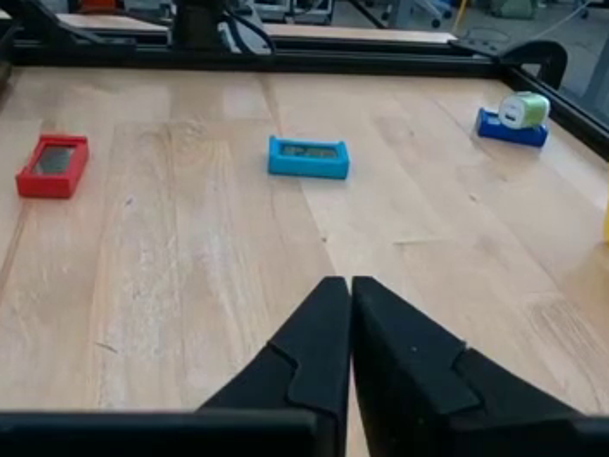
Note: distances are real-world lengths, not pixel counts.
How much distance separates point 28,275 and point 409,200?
0.265m

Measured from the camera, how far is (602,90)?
273.2cm

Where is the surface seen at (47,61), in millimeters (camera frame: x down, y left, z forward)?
(-170, 261, 551)

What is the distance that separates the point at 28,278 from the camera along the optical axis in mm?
311

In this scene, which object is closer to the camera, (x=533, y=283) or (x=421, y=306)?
(x=421, y=306)

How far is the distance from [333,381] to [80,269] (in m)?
0.289

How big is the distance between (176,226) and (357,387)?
11.23 inches

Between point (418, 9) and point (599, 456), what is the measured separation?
358.5 cm

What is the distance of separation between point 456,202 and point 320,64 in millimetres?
269

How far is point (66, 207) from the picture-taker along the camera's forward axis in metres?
0.368

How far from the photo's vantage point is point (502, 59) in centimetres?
67.1

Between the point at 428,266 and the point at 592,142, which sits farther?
the point at 592,142

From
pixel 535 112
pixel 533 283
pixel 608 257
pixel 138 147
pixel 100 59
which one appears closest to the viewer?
pixel 533 283

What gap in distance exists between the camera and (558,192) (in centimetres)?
46.3

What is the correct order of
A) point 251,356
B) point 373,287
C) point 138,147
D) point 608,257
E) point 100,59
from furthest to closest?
point 100,59 > point 138,147 > point 608,257 > point 251,356 > point 373,287

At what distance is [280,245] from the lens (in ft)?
1.191

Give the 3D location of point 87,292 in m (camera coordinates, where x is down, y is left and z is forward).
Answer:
(0.035, 0.120, 0.308)

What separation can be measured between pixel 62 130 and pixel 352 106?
0.274m

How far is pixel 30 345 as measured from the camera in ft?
0.900

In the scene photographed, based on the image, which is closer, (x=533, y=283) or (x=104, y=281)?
(x=104, y=281)

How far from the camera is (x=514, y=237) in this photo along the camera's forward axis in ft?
1.319

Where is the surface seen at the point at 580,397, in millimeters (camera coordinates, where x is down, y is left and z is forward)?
(86, -141, 291)

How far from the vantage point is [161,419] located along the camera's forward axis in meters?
0.036
